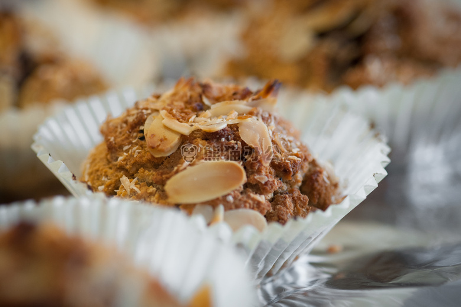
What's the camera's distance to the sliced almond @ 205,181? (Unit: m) 0.125 m.
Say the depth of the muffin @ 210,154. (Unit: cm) 13.0 cm.
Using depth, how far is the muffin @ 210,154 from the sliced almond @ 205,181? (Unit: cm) 0.8 cm.
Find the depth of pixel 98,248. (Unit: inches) 4.3 in.
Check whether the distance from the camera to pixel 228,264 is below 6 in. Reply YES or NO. YES.
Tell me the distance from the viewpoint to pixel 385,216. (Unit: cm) 18.6 cm.
